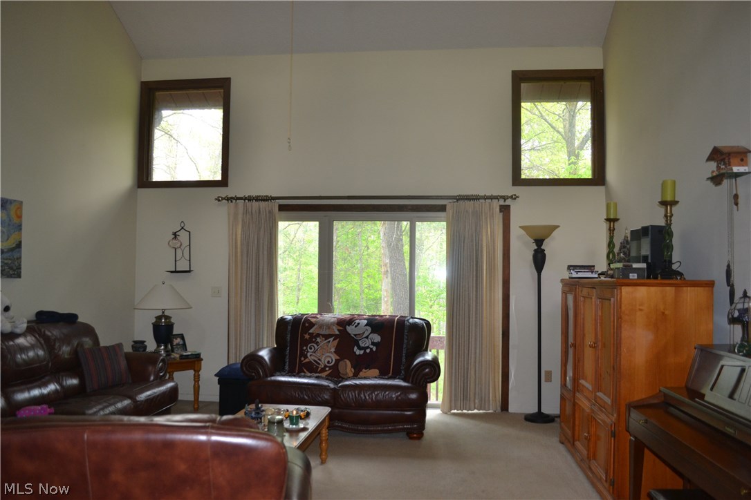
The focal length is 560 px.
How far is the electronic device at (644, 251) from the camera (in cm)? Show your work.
Edge pixels: (650, 224), (648, 278)
Real span ≈ 36.2 cm
Span in pixels = √((650 - 648)² + (278 - 224)²) = 54 px
Distance = focal length × real span / span in pixels = 560 × 36.2 / 54 = 375.4 cm
